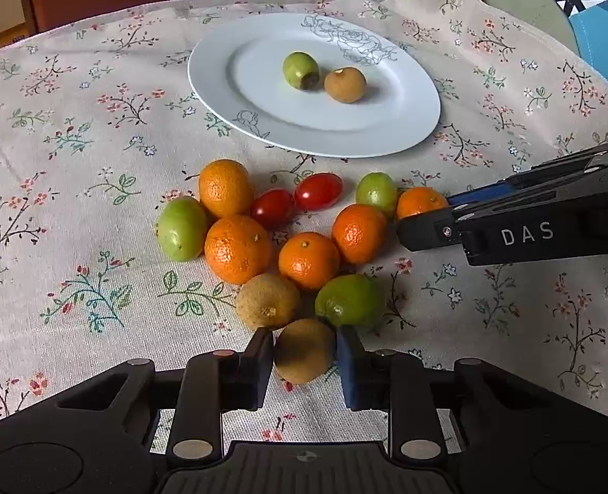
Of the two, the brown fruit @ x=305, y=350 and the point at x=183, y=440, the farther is the brown fruit @ x=305, y=350.
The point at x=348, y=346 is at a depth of 12.5 centimeters.
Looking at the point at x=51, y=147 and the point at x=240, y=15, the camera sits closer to the point at x=51, y=147.
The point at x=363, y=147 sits 24.7 centimeters from the camera.
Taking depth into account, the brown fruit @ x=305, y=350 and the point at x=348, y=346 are 2.7 centimeters apart.
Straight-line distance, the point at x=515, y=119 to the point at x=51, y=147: 40.8 centimeters.
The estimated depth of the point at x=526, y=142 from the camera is 30.1 centimeters.
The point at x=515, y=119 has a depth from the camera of 33.1 centimeters.
